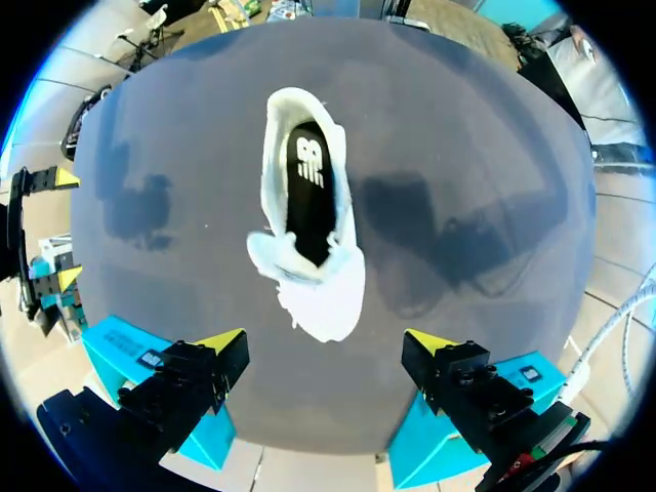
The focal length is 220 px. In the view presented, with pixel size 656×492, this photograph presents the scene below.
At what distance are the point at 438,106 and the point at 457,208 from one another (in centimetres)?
16.1

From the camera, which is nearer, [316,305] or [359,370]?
[316,305]

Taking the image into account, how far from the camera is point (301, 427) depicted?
36.2 cm

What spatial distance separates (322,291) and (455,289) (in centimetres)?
21.3

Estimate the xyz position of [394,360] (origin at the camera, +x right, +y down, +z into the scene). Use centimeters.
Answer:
(11.2, 18.2, 31.5)

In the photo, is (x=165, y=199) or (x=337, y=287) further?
(x=165, y=199)

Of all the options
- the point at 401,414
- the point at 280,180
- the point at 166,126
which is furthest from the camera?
the point at 401,414

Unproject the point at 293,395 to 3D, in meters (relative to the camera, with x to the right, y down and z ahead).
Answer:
(-0.062, 0.272, 0.340)

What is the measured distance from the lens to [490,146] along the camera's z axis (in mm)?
245

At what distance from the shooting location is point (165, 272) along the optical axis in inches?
12.28

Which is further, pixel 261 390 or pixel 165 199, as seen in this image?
pixel 261 390

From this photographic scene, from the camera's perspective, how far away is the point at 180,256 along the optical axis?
304 mm

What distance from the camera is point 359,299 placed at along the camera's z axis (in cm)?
24.7

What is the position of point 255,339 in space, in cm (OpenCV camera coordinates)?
(-11.6, 14.6, 32.1)

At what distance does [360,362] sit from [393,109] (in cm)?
39.0

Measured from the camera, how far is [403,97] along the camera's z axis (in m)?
0.24

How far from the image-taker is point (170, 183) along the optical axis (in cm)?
28.4

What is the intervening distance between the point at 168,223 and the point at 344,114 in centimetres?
32.9

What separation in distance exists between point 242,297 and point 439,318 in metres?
0.31

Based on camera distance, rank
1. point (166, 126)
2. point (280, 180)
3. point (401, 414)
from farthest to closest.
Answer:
point (401, 414), point (166, 126), point (280, 180)

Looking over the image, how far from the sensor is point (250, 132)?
26.5 centimetres

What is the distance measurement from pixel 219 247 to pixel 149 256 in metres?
0.18

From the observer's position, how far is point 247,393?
0.35 metres
